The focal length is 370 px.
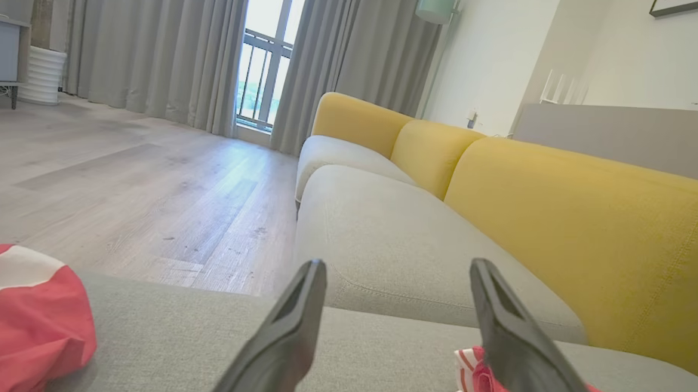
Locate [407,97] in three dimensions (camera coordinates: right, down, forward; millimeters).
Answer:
(587, -963, 3724)

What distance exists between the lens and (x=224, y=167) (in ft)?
8.12

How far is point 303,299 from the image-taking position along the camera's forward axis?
0.286ft

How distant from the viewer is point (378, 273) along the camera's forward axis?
2.025 ft

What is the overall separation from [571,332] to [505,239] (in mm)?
490

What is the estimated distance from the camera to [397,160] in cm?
260.6

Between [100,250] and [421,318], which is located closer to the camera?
[421,318]

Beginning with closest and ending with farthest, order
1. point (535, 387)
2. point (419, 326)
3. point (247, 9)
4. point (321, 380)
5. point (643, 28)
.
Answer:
point (535, 387)
point (321, 380)
point (419, 326)
point (643, 28)
point (247, 9)

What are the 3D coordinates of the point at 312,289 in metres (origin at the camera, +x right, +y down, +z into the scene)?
(-0.009, 0.024, 0.093)

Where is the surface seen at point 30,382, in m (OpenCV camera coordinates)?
(-0.164, 0.096, 0.191)

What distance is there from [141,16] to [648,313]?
3.89 metres

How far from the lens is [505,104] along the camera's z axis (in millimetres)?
2007

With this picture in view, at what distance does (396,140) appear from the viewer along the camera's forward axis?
110.96 inches

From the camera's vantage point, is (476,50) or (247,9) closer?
(476,50)

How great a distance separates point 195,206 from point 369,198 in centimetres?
95.8

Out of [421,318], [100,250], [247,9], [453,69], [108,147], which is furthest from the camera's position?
[247,9]

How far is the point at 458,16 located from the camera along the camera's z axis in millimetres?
3233

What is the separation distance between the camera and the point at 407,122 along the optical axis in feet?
9.20

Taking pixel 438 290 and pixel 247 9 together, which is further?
pixel 247 9

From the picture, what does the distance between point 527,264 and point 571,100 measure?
1278 millimetres

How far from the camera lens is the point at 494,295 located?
0.08m

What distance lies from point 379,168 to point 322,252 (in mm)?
1178

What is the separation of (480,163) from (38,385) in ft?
4.80
